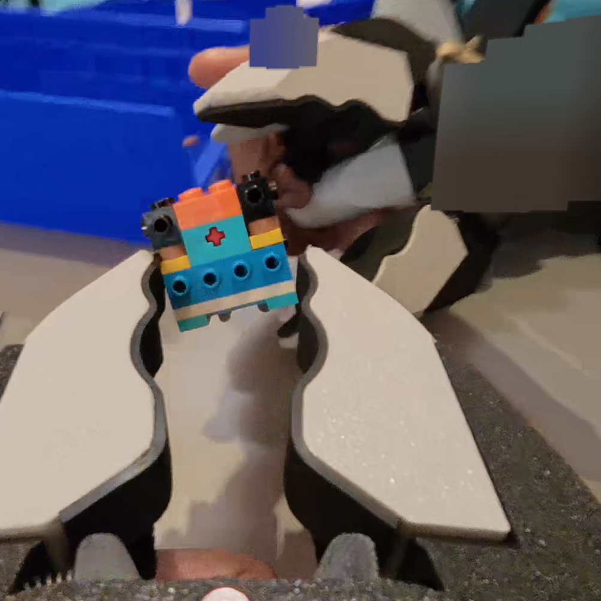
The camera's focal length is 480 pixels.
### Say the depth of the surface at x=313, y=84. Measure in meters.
Around 0.146 meters.

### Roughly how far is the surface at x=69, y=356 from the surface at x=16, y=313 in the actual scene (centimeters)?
Around 23.0 centimeters.

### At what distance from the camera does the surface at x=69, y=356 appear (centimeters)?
Around 8.4 centimeters.

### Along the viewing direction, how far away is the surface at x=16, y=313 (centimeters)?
Around 27.3 centimeters.

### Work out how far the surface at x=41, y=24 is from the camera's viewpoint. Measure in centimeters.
Around 41.9 centimeters.

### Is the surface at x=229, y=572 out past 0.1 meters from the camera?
Yes.

